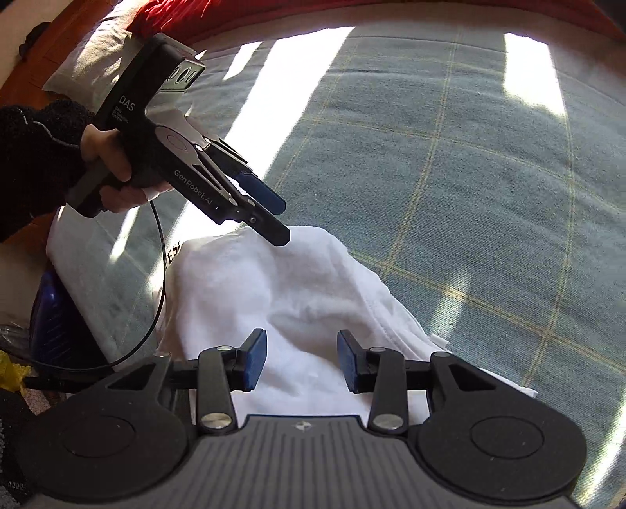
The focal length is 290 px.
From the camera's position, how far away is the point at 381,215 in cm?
27.3

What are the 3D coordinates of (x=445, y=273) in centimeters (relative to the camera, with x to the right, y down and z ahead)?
(12.3, 0.3, 23.2)

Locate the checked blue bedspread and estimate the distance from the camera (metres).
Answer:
(450, 176), 0.251 metres

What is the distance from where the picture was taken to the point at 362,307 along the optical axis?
0.201 meters

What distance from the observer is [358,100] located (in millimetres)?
329

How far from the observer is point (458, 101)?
265mm

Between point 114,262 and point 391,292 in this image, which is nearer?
point 391,292

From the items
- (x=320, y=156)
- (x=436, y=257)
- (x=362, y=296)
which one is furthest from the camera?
(x=320, y=156)

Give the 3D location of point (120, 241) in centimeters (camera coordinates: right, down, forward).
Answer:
(-35.2, -5.4, 48.1)

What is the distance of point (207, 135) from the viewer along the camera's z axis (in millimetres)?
201

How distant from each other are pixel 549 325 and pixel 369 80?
0.362 metres

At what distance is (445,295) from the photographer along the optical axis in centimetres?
22.7

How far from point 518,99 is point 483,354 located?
0.964ft

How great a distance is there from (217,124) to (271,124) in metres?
0.130

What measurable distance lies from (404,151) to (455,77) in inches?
5.72

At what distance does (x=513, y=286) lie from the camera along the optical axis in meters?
0.202

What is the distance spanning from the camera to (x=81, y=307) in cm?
51.9

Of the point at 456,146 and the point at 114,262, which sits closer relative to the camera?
the point at 456,146
